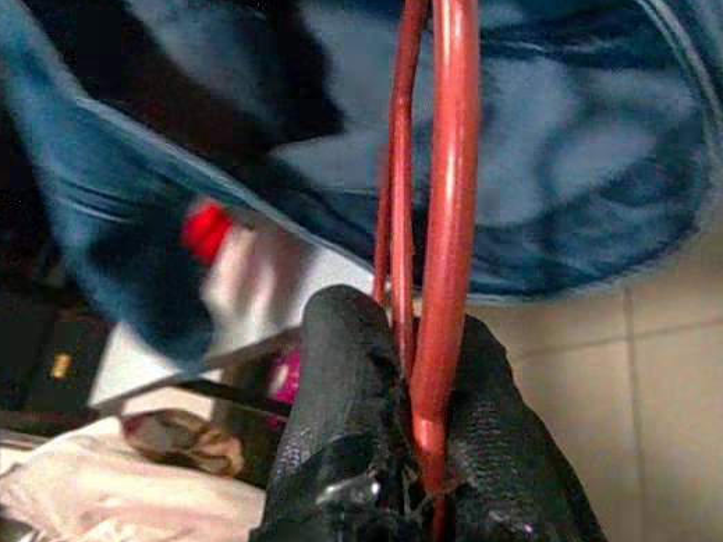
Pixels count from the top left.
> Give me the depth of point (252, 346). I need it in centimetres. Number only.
33.3
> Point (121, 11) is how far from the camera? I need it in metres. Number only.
0.189
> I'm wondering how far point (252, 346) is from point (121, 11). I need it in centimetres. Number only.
19.8
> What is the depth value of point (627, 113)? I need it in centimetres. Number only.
17.6
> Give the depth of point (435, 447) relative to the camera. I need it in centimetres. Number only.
6.2
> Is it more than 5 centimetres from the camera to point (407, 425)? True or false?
True.
